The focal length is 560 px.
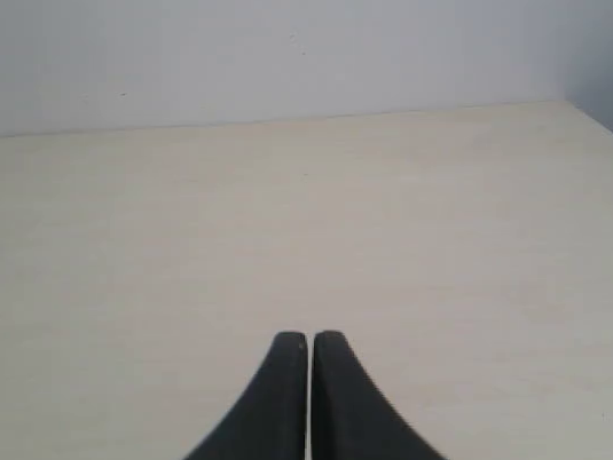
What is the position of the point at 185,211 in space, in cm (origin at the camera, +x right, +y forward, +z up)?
(-11.1, 51.5, 1.7)

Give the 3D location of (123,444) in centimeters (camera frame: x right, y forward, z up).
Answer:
(-10.0, 31.4, -11.7)

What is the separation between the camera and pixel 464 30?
65.6 cm

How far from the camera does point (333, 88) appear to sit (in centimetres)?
68.1

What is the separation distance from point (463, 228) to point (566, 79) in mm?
354

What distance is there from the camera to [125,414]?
13.01 inches

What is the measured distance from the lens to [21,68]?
0.62 meters

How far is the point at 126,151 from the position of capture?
62.1 centimetres

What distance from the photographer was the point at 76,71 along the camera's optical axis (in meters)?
0.63

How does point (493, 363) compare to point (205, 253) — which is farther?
point (205, 253)

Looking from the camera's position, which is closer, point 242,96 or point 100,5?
point 100,5

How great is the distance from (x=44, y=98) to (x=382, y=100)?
397 mm

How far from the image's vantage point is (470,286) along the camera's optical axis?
42.3 cm

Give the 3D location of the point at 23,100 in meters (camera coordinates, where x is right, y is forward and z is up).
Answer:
(-0.321, 0.643, 0.148)

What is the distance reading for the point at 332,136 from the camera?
0.65 metres

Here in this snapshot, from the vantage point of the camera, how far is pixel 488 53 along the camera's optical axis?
678mm

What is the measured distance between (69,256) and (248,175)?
0.623 feet

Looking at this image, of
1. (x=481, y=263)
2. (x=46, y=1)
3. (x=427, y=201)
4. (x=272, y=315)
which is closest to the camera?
(x=272, y=315)

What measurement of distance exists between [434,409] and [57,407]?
21.9 cm

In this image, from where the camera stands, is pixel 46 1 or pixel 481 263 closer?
pixel 481 263

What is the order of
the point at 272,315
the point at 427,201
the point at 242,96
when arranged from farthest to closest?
1. the point at 242,96
2. the point at 427,201
3. the point at 272,315

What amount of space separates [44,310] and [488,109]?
55.5 cm

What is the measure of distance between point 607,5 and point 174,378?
639mm
